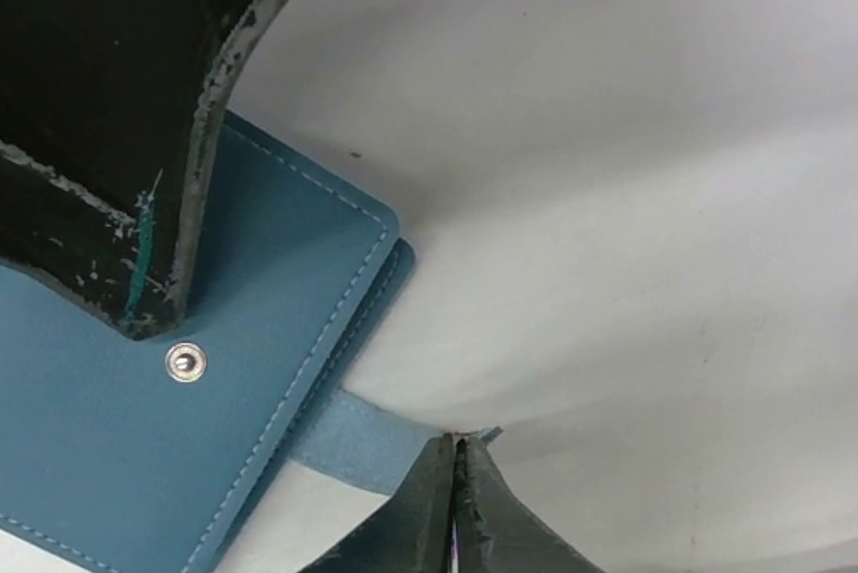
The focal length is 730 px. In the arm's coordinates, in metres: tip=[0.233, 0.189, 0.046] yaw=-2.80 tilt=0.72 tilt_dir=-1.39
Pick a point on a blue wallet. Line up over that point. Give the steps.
Blue wallet: at (114, 458)
Going straight down, the gripper lands at: (432, 406)
Offset right in the picture ≈ -0.073 m
Offset up in the picture ≈ -0.006 m
Picture right, in the arm's axes = (cos(yaw), sin(yaw)) = (cos(-2.80), sin(-2.80)) = (-0.942, -0.335)
Picture up, in the arm's axes = (-sin(yaw), cos(yaw)) = (0.335, -0.942)
Move = offset right × picture right + offset up × picture up = -0.073 × (-0.942, -0.335) + (-0.006) × (0.335, -0.942) = (0.067, 0.030) m
Goal = tip + move = (0.233, 0.189) + (0.067, 0.030) = (0.300, 0.219) m
Distance to move = √(0.067² + 0.030²) = 0.073 m
Lined up before the move (within 0.02 m)? 0.073 ≥ 0.02, so no
